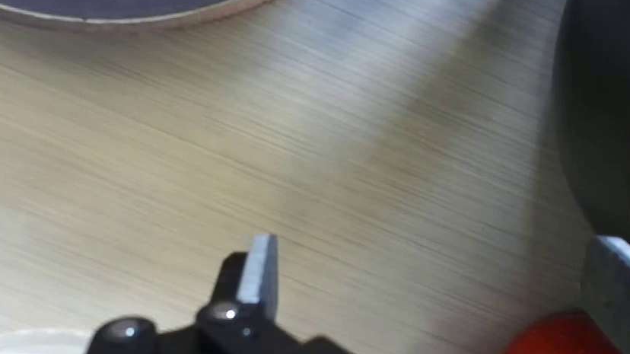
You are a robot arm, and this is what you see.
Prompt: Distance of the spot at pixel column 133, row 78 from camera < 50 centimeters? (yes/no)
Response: Yes

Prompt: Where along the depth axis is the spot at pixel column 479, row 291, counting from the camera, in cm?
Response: 28.1 centimeters, roughly.

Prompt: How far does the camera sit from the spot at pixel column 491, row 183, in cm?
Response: Approximately 26.6 centimeters.

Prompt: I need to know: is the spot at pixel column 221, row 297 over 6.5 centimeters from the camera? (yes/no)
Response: Yes

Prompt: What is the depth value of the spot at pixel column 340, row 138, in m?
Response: Approximately 0.264 meters.

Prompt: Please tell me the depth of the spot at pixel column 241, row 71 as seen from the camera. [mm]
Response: 259 millimeters.

